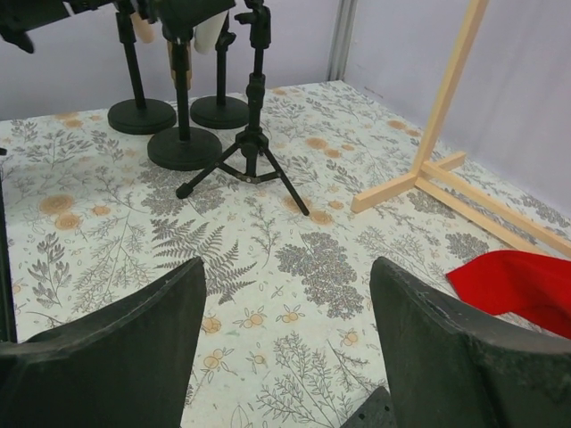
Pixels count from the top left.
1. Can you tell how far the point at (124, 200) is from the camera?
About 495 millimetres.
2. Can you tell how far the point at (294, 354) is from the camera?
About 351 millimetres.
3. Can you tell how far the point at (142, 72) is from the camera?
About 729 millimetres.
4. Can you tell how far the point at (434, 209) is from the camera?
About 554 millimetres.
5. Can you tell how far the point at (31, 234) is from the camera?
About 430 millimetres.
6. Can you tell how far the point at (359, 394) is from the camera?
About 327 millimetres.
